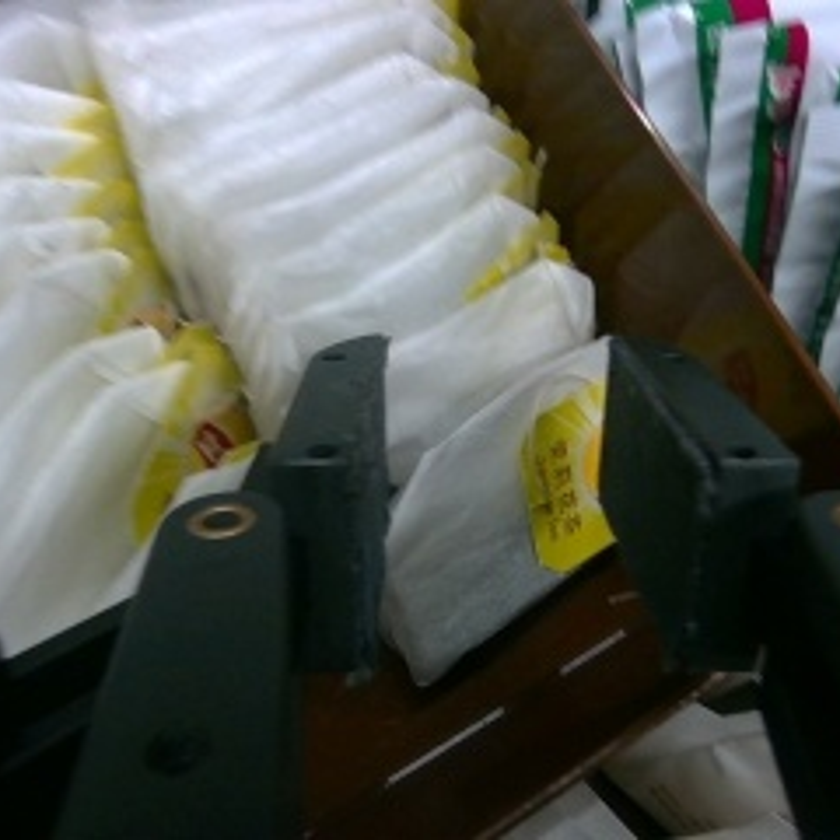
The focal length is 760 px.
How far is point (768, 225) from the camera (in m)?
0.12
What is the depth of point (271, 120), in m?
0.11
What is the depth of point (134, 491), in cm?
9.8
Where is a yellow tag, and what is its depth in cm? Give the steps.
Position in the image: (565, 484)
Endpoints: (560, 399), (572, 567)
Size in the image = sqrt((572 - 560)**2 + (567 - 399)**2) = 168 px
Real size ~ 2.7 cm
Distance from the camera = focal length * real size / size in the image = 760 * 2.7 / 168 = 12.2 cm
